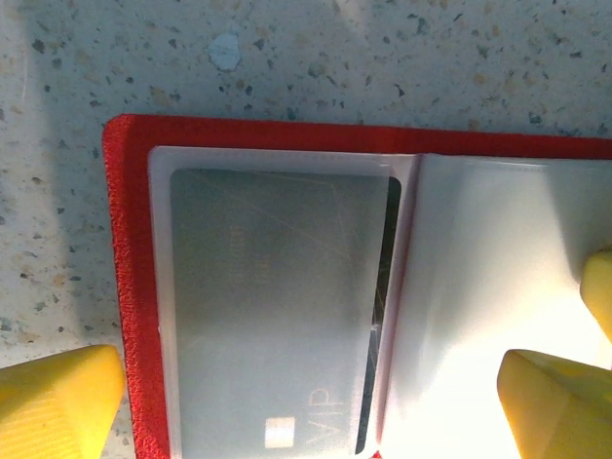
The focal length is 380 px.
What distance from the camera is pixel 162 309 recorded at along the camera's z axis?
0.312ft

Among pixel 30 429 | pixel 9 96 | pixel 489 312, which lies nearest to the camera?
pixel 30 429

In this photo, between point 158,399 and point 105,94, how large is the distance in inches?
3.13

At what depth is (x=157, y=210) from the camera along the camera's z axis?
0.088 m

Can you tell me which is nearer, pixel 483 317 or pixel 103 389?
pixel 103 389

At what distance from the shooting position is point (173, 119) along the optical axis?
0.084m

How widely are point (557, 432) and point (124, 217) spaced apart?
10.2 centimetres

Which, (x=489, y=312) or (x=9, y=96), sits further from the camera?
(x=489, y=312)

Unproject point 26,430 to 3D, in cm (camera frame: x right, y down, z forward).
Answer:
(-4.7, 3.4, 6.3)

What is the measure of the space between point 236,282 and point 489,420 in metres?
0.091

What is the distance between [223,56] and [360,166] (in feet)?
0.133

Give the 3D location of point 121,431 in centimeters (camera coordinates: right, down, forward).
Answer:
(-5.6, 6.1, 11.3)

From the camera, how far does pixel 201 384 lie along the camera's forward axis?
0.102 metres

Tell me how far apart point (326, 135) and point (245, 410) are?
0.255ft

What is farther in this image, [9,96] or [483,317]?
[483,317]

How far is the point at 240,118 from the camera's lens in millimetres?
92

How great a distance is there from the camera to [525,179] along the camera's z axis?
0.096 metres

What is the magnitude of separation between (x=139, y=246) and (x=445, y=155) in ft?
0.254

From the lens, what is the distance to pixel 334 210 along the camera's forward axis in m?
0.092

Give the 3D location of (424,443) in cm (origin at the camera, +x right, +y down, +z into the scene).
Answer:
(3.7, 6.7, 11.7)

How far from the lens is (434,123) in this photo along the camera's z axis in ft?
0.322

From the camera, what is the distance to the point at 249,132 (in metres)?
0.087

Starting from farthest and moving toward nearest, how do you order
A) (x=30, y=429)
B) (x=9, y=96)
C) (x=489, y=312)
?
(x=489, y=312) → (x=9, y=96) → (x=30, y=429)
